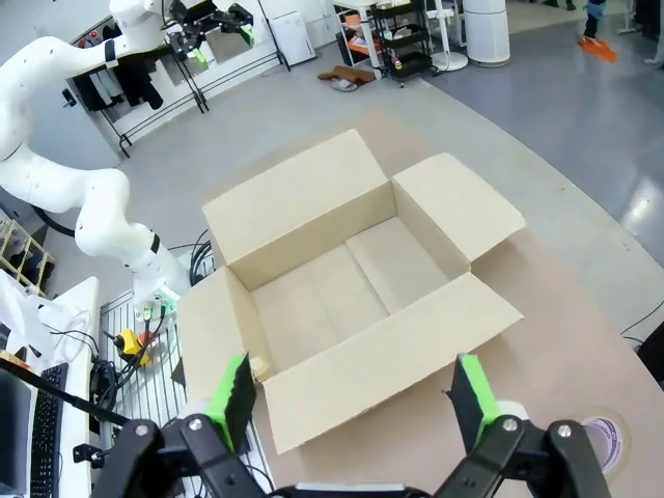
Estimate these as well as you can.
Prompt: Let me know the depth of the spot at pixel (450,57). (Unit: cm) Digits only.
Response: 291.5

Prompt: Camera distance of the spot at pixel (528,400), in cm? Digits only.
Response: 46.3

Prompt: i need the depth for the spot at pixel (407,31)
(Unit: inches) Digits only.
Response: 102.4

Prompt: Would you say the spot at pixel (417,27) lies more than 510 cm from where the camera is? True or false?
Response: false

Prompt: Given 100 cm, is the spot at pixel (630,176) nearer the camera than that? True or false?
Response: false

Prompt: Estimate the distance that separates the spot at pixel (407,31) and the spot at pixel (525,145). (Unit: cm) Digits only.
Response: 142.0

